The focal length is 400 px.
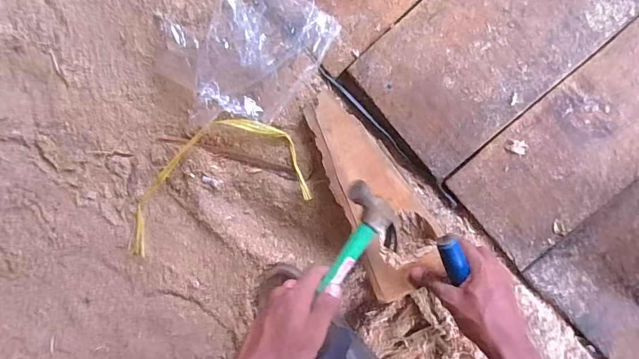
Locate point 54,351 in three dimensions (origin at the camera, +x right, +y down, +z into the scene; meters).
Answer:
(-0.417, 0.270, 0.635)

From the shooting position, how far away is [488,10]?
1.624 ft

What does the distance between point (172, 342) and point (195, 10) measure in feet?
1.573

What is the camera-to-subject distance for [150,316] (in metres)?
0.614

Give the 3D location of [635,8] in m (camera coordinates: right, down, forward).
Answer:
(0.371, -0.201, 0.476)

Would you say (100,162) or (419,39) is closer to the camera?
(419,39)

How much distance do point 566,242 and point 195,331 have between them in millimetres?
526

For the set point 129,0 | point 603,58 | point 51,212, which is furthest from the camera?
point 51,212

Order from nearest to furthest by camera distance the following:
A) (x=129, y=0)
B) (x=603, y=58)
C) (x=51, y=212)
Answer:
(x=603, y=58) → (x=129, y=0) → (x=51, y=212)

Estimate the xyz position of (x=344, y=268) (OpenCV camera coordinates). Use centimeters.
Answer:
(2.7, 9.6, 43.2)

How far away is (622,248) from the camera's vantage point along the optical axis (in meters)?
0.497

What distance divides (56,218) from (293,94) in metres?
0.417

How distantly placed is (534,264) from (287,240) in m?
0.326

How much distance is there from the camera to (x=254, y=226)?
1.899ft

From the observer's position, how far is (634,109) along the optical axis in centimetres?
48.4

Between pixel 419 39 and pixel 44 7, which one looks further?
pixel 44 7

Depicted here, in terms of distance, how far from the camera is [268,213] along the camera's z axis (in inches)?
22.57

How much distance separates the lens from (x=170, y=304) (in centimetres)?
60.8

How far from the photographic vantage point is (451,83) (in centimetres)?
50.7

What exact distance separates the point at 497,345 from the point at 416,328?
18.3 cm

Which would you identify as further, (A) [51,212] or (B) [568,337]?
(A) [51,212]

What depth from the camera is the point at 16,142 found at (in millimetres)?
608

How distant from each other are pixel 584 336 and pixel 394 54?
0.433 metres
